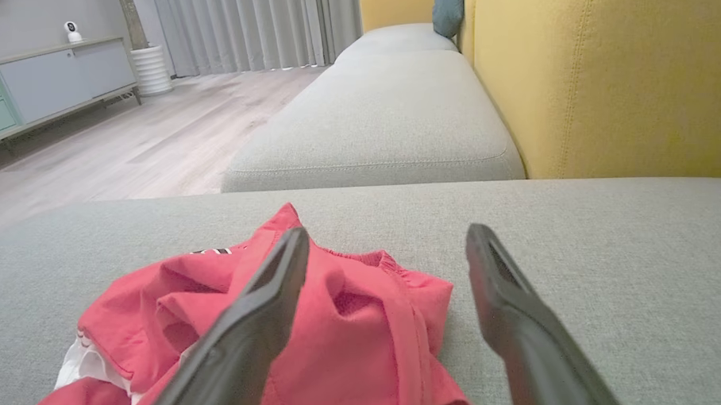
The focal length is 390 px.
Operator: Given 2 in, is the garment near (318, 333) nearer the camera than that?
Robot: No.
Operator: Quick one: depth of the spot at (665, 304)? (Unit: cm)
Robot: 26.6 cm.
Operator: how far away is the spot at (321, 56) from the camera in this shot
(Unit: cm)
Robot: 377.5 cm.
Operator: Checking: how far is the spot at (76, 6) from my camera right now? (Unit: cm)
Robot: 292.0 cm.
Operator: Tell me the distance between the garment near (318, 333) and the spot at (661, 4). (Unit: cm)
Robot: 57.0 cm.
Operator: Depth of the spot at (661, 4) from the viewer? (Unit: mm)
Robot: 450 mm.
